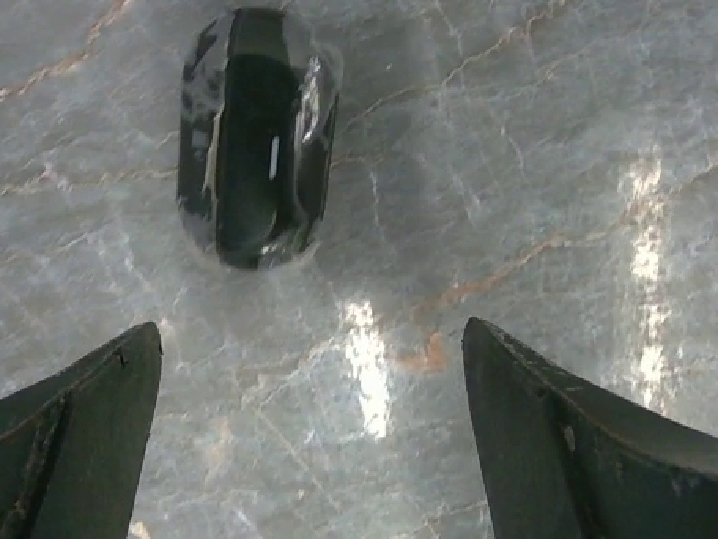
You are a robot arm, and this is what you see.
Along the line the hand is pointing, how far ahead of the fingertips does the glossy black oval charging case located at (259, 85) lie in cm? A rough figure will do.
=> 4cm.
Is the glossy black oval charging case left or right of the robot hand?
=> Left.
